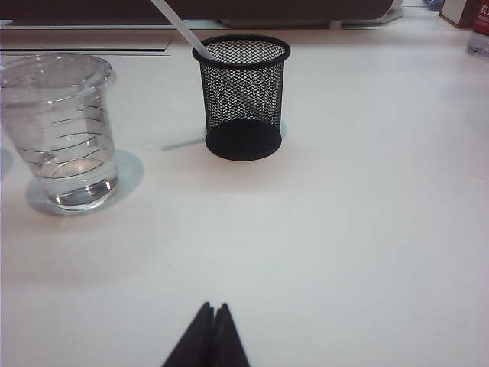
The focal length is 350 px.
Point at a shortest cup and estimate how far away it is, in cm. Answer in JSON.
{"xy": [62, 126], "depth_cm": 24.3}
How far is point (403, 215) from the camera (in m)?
0.294
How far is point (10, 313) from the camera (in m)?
0.222
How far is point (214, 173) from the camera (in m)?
0.338
